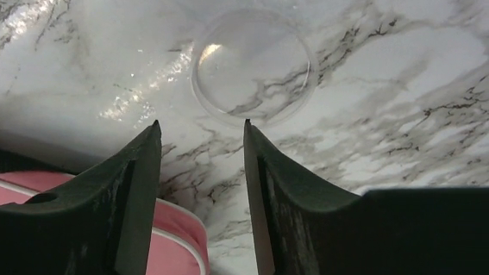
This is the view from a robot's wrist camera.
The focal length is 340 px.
Guess how far the pink bag at pixel <177, 271> is from the lens.
[A] 0.823 meters
[B] 0.201 meters
[C] 0.406 meters
[D] 0.099 meters
Answer:
B
Looking at the image, how far left or right of the fingertips is the pink bag at pixel <177, 271>?
Answer:
0.017 meters to the left
